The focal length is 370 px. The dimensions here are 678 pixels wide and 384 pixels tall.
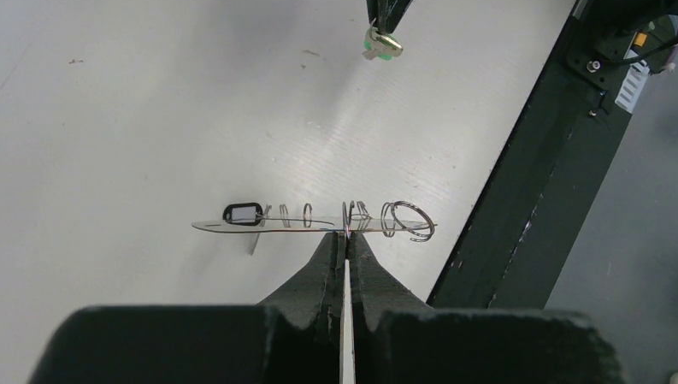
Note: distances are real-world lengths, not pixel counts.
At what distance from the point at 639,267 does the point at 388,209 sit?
33.2cm

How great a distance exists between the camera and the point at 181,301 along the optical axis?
35.6 cm

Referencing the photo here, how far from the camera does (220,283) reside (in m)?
0.362

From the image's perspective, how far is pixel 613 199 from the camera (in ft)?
1.423

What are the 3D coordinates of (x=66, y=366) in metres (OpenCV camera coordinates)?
(-0.023, 0.015, 0.031)

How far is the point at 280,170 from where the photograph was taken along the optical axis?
37.2cm

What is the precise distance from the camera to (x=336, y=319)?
0.074 meters

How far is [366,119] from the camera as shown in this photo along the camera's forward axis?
1.269 feet

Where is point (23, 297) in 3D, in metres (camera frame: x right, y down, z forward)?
(-0.281, 0.094, 0.336)

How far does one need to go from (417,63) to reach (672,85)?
1.122 feet

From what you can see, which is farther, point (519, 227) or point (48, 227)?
point (519, 227)

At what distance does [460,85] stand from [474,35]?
0.061 meters

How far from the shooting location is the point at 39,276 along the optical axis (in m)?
0.338

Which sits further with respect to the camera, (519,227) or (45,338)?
(519,227)

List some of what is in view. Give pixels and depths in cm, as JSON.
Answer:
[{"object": "black oval tag", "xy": [242, 213], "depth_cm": 36.5}]

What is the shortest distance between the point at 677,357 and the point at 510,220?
29.5 cm

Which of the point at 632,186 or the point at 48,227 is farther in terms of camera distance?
the point at 632,186

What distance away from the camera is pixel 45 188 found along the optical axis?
0.340 m
